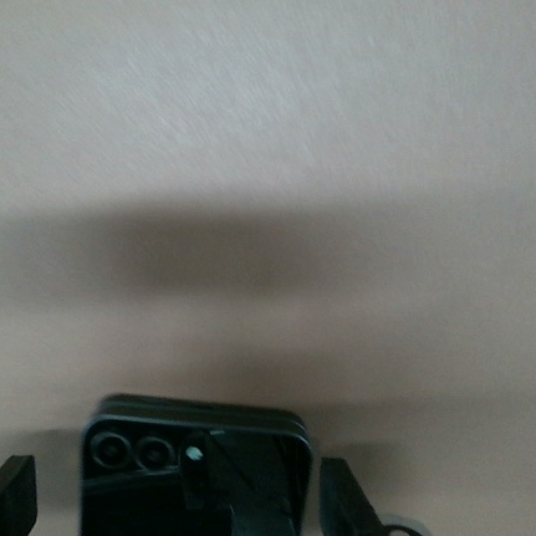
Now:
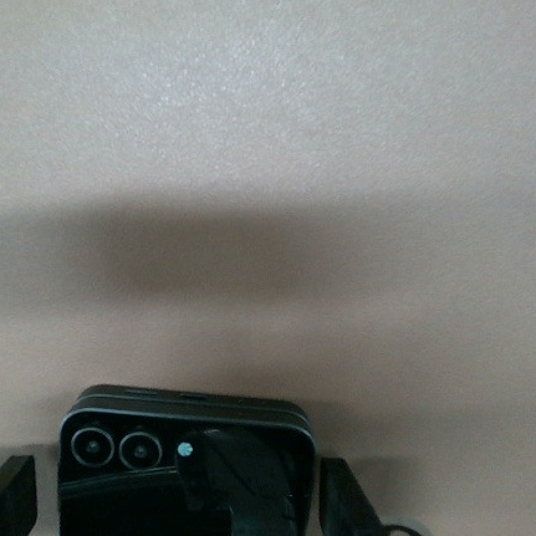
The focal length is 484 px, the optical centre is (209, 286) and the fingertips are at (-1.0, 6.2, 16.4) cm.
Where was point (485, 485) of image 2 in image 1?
[472, 471]
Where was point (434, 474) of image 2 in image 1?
[423, 460]
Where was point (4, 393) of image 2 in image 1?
[18, 384]
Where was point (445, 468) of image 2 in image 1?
[434, 454]
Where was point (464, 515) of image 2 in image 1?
[452, 499]
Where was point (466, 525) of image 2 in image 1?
[455, 508]
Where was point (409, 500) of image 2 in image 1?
[400, 484]
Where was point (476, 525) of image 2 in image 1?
[464, 508]
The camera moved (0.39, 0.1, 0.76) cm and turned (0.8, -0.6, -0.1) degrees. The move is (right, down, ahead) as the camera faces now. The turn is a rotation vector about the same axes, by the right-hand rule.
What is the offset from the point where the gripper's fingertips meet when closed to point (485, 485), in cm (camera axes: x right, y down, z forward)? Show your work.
In image 1: (472, 471)
Lens distortion: small
With the camera's turn undone = (472, 471) rotated by (-0.8, 0.6, 0.1) degrees = (480, 480)
Shift in x = 480 − 485 = -5 px, too small to triangulate
Estimated depth ≈ 14.9 cm
Right of the camera = (x − centre x) × depth ÷ focal length = (485 − 209) × 14.9 ÷ 484 = 8.5 cm
Down from the camera = (y − centre y) × depth ÷ focal length = (485 − 286) × 14.9 ÷ 484 = 6.1 cm
From the fingertips = (right, down, depth) − fingertips = (8.5, 6.1, 14.9) − (-1.0, 6.2, 16.4) = (9.5, -0.1, -1.5) cm
Between the fingers? no
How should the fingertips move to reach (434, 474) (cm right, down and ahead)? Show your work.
In image 1: (423, 460)
Lens distortion: small
With the camera's turn undone = (423, 460) rotated by (-0.8, 0.6, 0.1) degrees = (430, 469)
Shift in y = 469 − 474 = -5 px, too small to triangulate
Estimated depth ≈ 14.8 cm
Right of the camera = (x − centre x) × depth ÷ focal length = (434 − 209) × 14.8 ÷ 484 = 6.9 cm
Down from the camera = (y − centre y) × depth ÷ focal length = (474 − 286) × 14.8 ÷ 484 = 5.7 cm
From the fingertips = (right, down, depth) − fingertips = (6.9, 5.7, 14.8) − (-1.0, 6.2, 16.4) = (7.9, -0.5, -1.6) cm
Between the fingers? no
